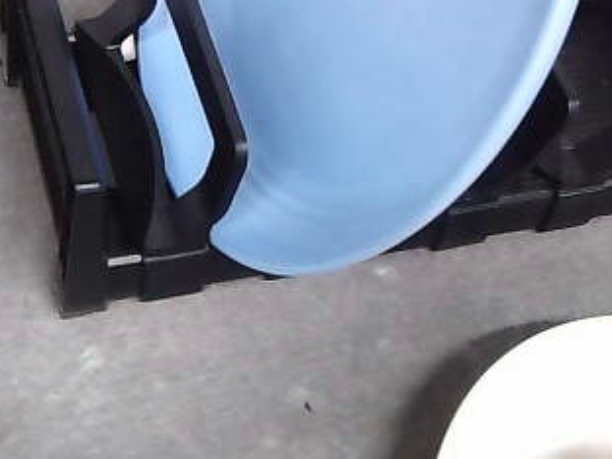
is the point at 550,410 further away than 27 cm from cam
Yes.

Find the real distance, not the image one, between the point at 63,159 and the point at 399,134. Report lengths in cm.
10.3 cm.

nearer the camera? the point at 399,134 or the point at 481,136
The point at 481,136.

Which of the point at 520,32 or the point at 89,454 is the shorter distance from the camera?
The point at 520,32.

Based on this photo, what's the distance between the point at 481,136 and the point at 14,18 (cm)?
19.0 cm.

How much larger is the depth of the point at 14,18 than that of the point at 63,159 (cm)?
7.1 cm.

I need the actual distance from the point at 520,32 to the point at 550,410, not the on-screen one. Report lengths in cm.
15.7 cm.

